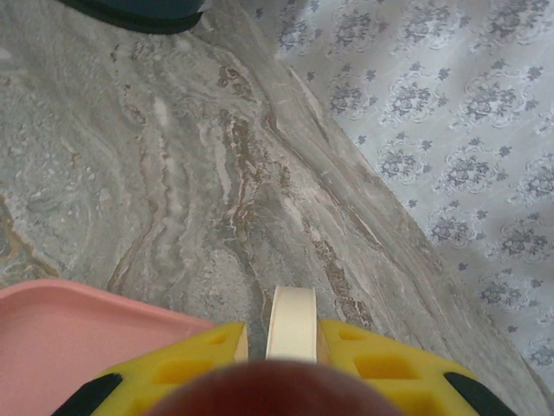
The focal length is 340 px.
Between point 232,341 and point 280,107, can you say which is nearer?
point 232,341

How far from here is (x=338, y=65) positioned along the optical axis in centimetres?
45.5

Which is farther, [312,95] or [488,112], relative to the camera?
[312,95]

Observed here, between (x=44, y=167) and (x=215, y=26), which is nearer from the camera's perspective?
(x=44, y=167)

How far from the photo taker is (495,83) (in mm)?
373

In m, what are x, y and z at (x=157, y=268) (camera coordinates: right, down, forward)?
(-0.083, 0.041, 0.234)

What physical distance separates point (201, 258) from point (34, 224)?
4.26 inches

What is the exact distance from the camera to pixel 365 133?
47.4 centimetres

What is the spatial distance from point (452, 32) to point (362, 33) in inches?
4.08

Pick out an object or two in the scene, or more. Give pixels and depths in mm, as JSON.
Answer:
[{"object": "flat cream-white brush handle", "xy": [293, 316], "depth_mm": 93}]

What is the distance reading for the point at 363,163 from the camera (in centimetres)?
48.1

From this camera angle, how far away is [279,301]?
100 millimetres

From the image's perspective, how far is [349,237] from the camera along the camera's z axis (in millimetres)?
379

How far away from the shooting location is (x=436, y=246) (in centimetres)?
49.0

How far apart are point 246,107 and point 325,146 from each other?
0.119m

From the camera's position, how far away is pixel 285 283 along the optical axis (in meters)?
0.294

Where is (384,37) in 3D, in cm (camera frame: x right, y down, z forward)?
(13.0, -20.9, 41.1)

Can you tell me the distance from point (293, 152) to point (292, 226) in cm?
10.1
